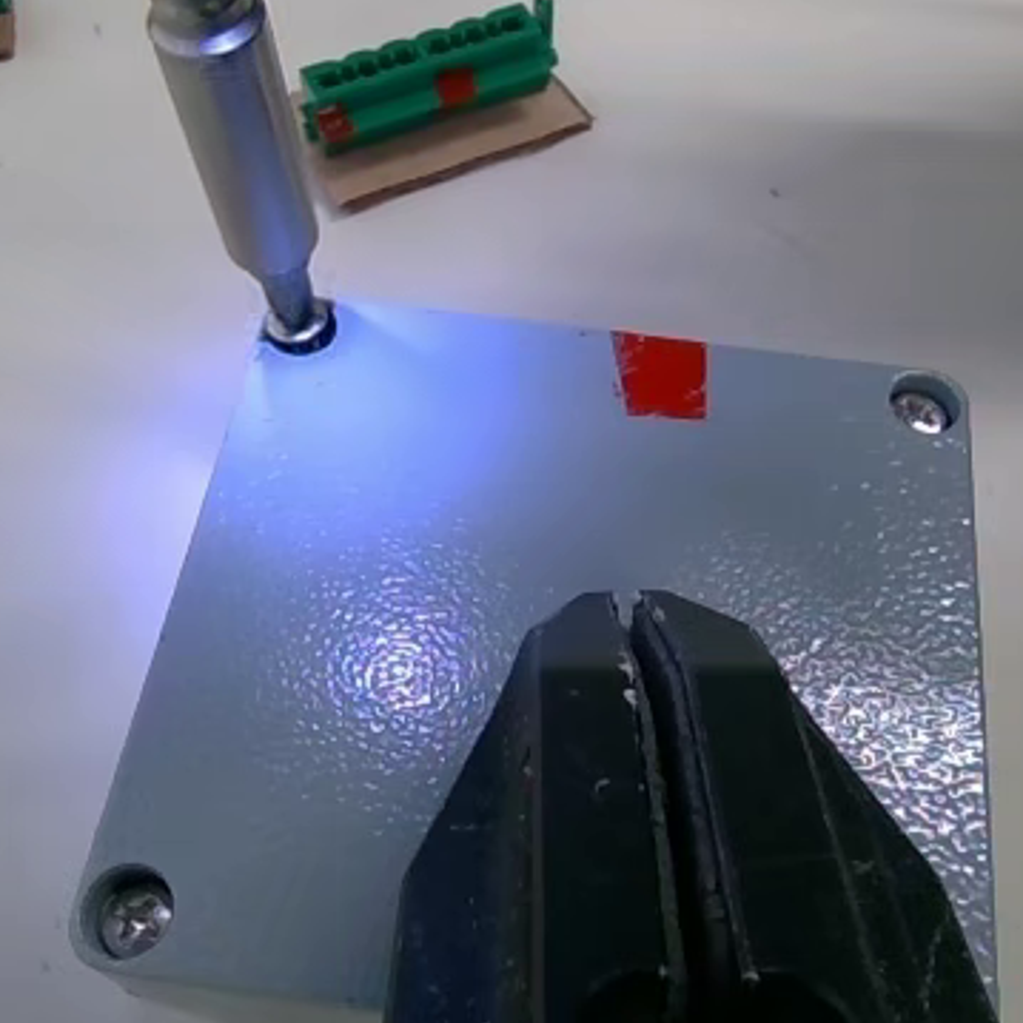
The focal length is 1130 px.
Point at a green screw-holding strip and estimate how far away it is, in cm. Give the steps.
Location: (491, 58)
Edges: (418, 35), (444, 114)
Apparent size = √((444 - 418)² + (114 - 35)²) = 83 px
True size ≈ 1.4 cm
Depth = focal length × true size / apparent size = 1130 × 1.4 / 83 = 19.1 cm
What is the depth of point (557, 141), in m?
0.212
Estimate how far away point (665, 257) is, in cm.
20.0
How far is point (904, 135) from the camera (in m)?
0.217
